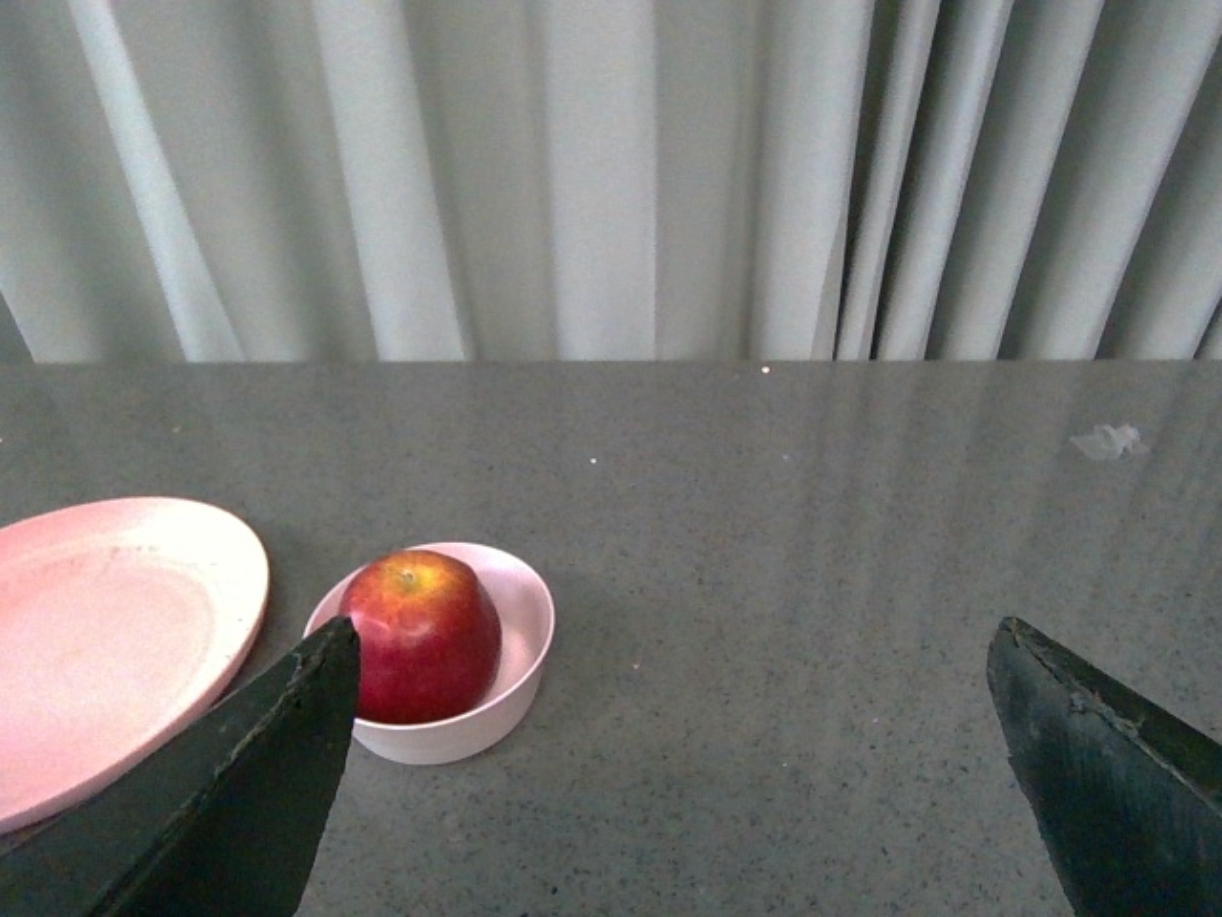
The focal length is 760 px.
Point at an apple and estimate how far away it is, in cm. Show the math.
Position in the image: (422, 612)
Endpoints: (406, 548), (438, 719)
Size in the image = sqrt((438 - 406)^2 + (719 - 548)^2) = 174 px
Real size: about 8.1 cm
Depth = focal length * real size / size in the image = 760 * 8.1 / 174 = 35.4 cm
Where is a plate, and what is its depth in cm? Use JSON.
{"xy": [134, 597], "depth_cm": 44.5}
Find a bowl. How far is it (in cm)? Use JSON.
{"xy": [520, 593], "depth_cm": 39.9}
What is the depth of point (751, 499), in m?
0.529
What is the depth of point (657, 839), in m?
0.323
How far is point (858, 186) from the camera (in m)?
0.615
